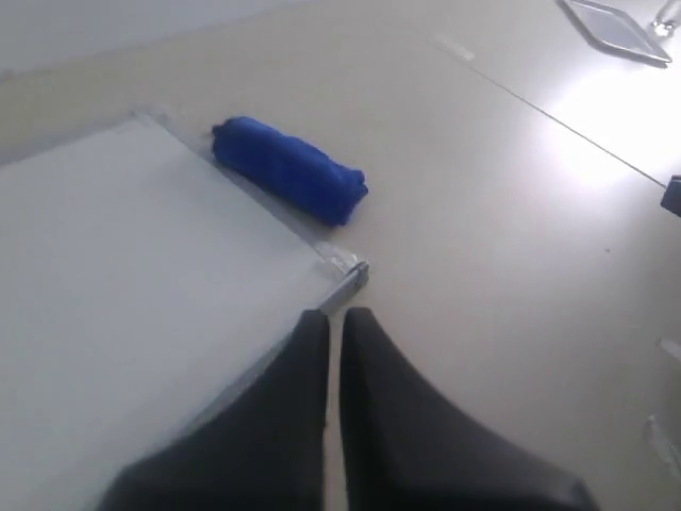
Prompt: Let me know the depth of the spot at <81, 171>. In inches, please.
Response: around 20 inches

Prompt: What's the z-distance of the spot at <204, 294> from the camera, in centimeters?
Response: around 44 centimeters

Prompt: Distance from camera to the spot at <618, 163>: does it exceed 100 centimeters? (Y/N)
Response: N

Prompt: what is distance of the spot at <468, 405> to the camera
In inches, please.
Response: around 16 inches

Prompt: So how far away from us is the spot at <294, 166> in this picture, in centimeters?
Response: around 51 centimeters

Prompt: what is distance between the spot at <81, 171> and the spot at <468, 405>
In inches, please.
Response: around 16 inches

